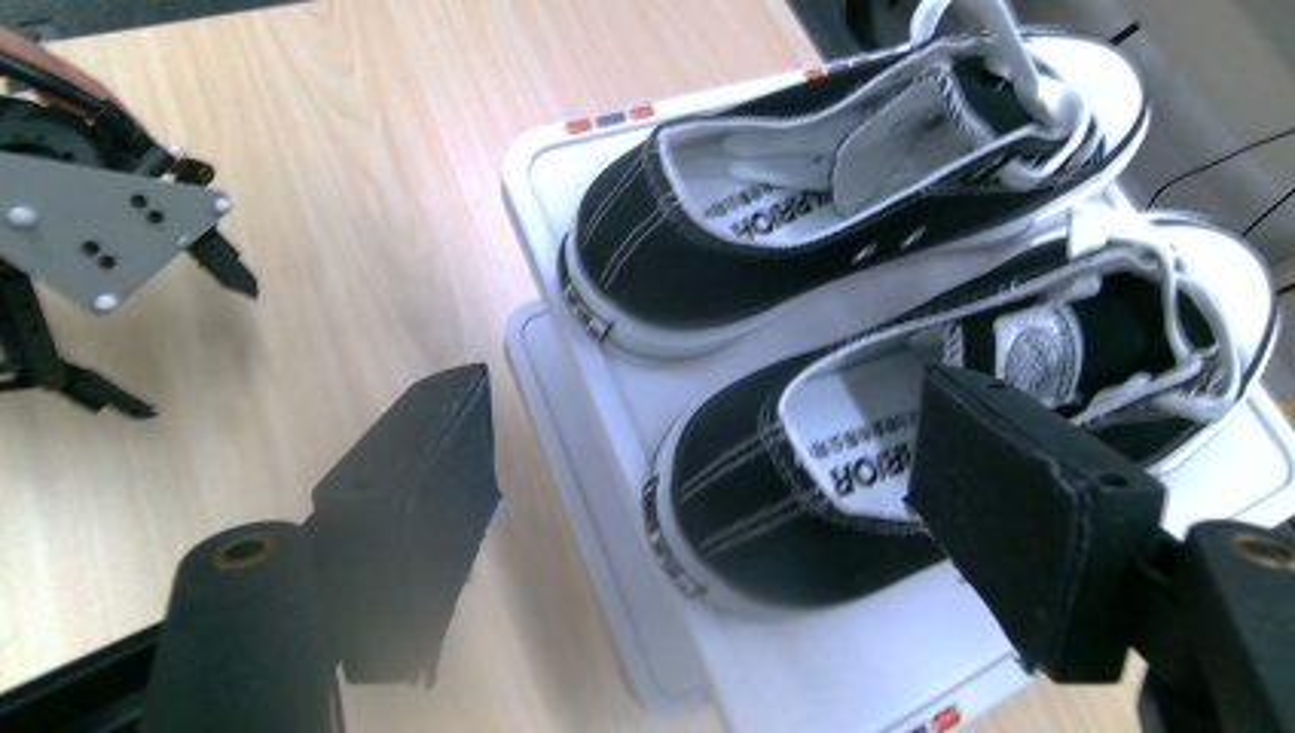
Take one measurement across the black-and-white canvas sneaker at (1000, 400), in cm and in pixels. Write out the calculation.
True size: about 20.8 cm
Edge pixels: (660, 563), (1267, 274)
Size in pixels = sqrt((1267 - 660)^2 + (563 - 274)^2) = 672 px
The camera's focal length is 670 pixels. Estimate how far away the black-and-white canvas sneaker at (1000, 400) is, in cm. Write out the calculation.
Depth = focal length * true size / size in pixels = 670 * 20.8 / 672 = 20.7 cm
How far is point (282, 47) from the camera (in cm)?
44.4
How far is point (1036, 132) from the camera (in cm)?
21.3
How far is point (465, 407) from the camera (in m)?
0.09
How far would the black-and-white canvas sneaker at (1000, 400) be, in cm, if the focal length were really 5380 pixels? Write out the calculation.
Depth = focal length * true size / size in pixels = 5380 * 20.8 / 672 = 166.5 cm
